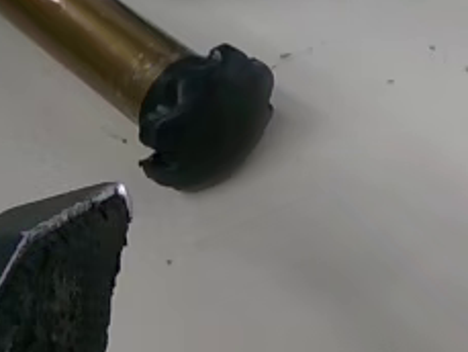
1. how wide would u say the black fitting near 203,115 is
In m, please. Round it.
0.03 m
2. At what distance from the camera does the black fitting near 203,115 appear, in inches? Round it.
9 in
